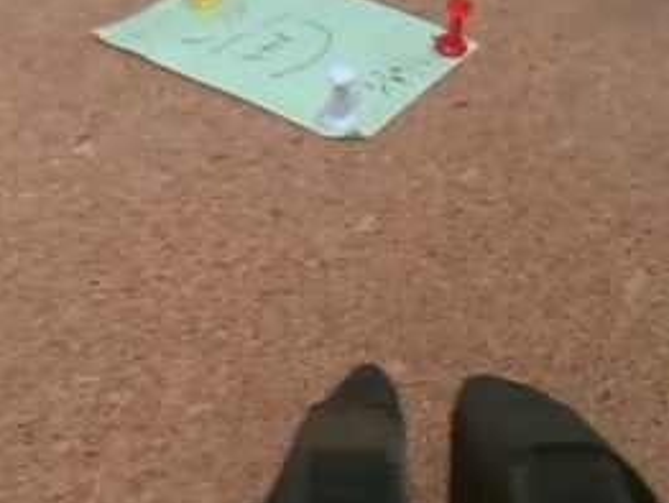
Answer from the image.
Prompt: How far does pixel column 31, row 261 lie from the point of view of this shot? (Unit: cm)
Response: 18.1 centimeters

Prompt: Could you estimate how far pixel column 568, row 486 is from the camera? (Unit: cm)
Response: 7.8 centimeters

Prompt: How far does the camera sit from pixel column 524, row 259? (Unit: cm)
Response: 18.0 centimeters

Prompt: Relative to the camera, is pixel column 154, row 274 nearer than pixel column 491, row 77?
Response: yes

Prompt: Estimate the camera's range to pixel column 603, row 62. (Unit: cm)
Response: 22.9 centimeters

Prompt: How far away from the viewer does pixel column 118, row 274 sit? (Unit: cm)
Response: 17.8 centimeters

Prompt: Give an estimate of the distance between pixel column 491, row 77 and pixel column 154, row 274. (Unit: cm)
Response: 9.2 centimeters

